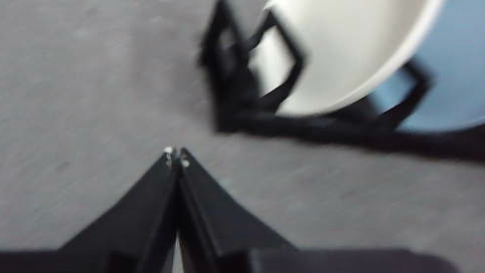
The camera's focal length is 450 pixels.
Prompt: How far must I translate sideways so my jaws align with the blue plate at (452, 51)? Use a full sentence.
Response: Compared with the fingertips, the blue plate at (452, 51) sits off to the side by 26.4 centimetres to the right.

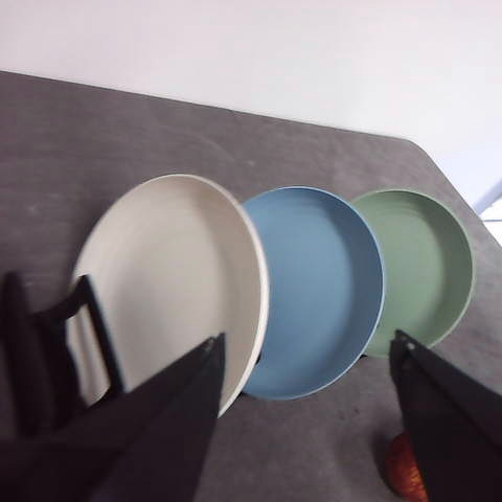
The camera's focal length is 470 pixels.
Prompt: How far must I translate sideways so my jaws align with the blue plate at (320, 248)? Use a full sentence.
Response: Compared with the fingertips, the blue plate at (320, 248) sits off to the side by 1.1 centimetres to the right.

